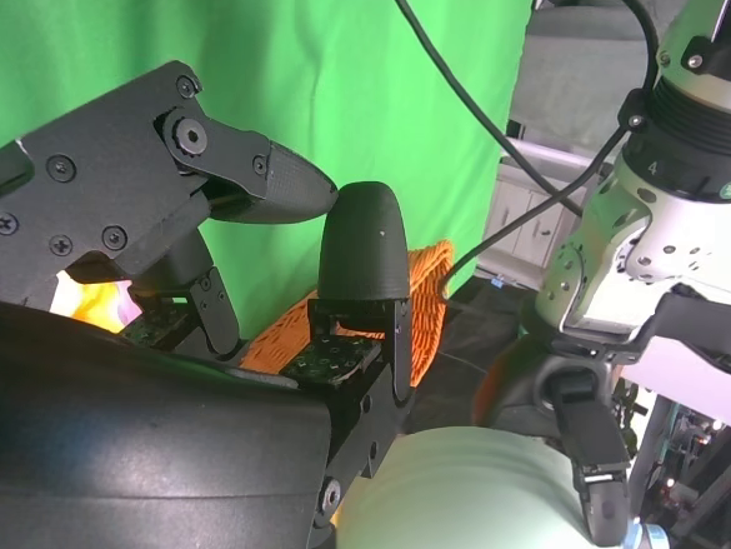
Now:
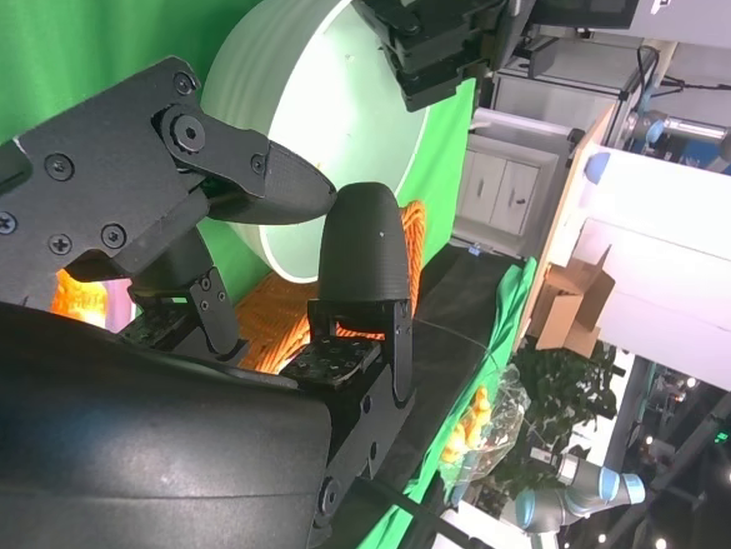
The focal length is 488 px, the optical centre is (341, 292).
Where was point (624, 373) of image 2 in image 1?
[646, 411]
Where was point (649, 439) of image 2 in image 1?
[670, 482]
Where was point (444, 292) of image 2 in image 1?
[464, 323]
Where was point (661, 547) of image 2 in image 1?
out of view
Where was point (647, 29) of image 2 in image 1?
hidden
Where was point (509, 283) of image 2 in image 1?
hidden
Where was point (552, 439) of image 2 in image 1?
hidden
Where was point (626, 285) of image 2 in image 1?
hidden
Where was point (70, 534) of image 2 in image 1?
on the gripper
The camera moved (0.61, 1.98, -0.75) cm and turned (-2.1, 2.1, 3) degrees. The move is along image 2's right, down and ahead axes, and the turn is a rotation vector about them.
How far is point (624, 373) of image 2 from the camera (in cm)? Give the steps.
Same point in image 1: (646, 411)
Lens distortion: small
Without the rotation = (646, 411) rotated by (2.1, -2.1, -3) degrees = (625, 375)
Disparity in y = 375 - 373 = 2 px, too small to triangulate
Depth ≈ 435.3 cm
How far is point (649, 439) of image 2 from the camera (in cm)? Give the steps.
Same point in image 1: (670, 482)
Lens distortion: small
Without the rotation = (670, 482) rotated by (2.1, -2.1, -3) degrees = (649, 441)
Disparity in y = 441 - 439 = 2 px, too small to triangulate
Depth ≈ 484.1 cm
